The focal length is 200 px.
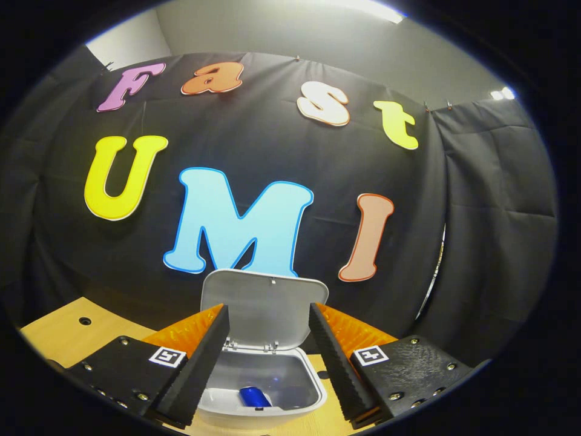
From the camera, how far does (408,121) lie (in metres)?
0.581

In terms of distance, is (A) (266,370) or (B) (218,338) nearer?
(B) (218,338)

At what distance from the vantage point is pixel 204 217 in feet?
1.372

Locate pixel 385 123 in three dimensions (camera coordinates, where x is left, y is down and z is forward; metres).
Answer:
(-0.352, -0.381, 0.557)

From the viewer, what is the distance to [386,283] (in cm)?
56.3

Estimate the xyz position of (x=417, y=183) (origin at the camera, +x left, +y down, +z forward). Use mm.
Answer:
(-456, -141, 569)

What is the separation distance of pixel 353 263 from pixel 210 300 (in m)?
0.415

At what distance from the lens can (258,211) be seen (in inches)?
17.48

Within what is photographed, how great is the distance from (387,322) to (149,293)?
829 mm

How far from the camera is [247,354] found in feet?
0.854

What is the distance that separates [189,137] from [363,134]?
521mm

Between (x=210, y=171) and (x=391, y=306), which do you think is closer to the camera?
(x=210, y=171)

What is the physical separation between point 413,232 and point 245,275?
1.920ft

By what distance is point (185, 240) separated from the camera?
0.409m

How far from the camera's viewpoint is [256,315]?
257mm

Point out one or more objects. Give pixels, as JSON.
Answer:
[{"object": "blue pop can", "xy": [255, 397]}]

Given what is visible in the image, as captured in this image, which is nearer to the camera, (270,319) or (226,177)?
(270,319)

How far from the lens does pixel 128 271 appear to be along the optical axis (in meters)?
0.397
